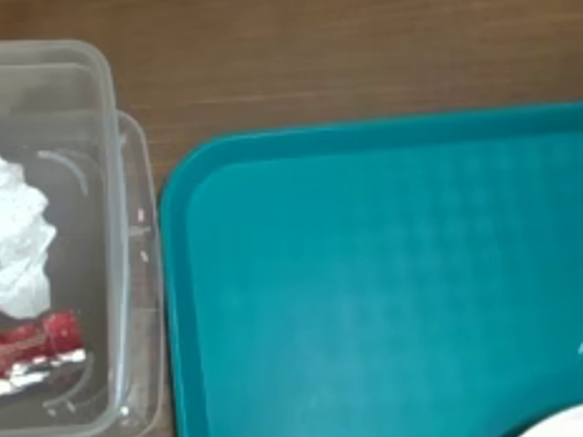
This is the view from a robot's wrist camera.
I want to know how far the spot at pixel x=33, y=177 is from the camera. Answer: approx. 456 millimeters
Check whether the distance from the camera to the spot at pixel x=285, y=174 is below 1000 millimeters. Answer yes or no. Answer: yes
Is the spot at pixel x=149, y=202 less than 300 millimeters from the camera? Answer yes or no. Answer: no
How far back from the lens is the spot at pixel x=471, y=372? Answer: approx. 465 millimeters
